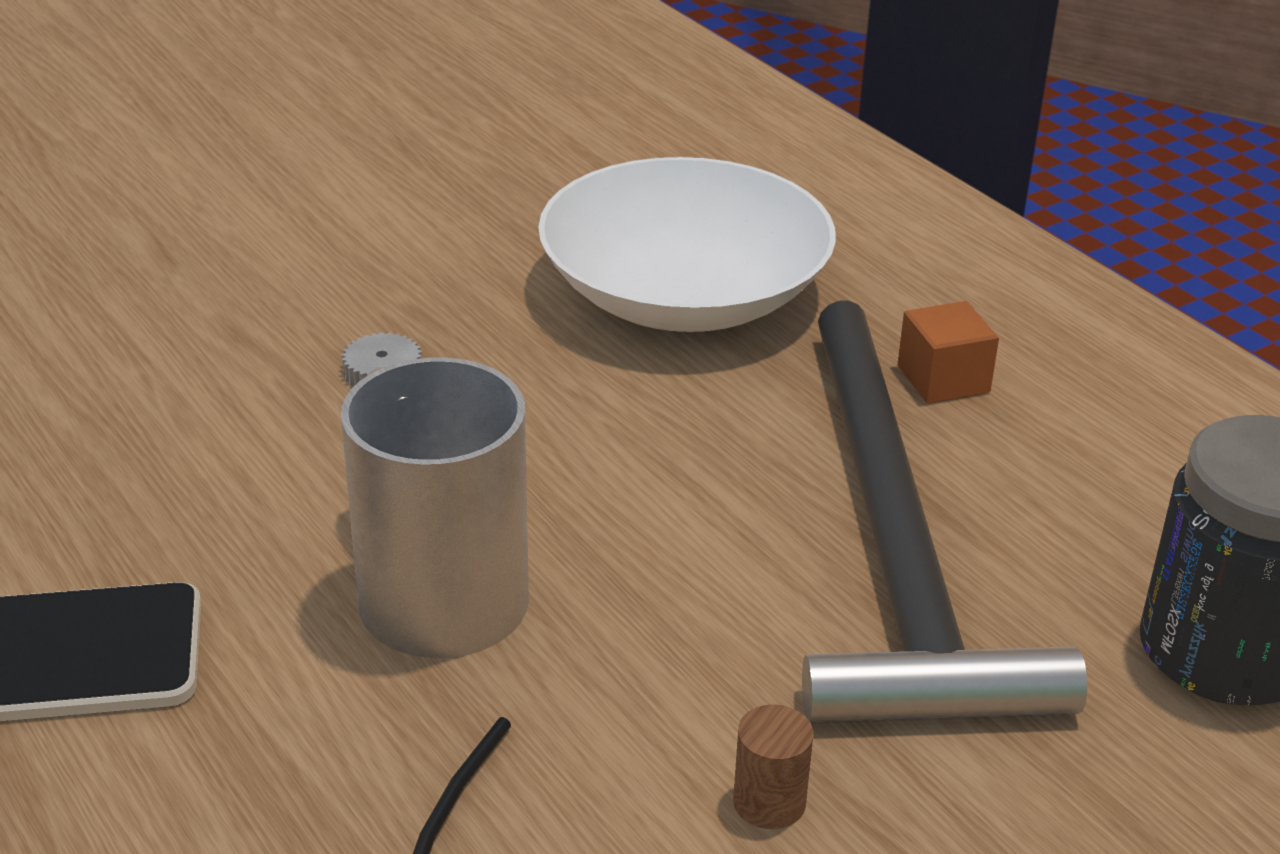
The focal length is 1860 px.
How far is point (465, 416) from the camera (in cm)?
78.3
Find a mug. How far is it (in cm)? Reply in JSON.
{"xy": [438, 512], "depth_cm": 72.6}
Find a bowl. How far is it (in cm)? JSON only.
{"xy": [686, 241], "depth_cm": 103.9}
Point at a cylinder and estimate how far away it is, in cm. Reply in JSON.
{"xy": [772, 766], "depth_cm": 68.0}
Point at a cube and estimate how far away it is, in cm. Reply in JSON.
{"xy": [947, 351], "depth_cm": 90.9}
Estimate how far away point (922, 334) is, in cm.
91.5
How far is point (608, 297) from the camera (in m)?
0.932
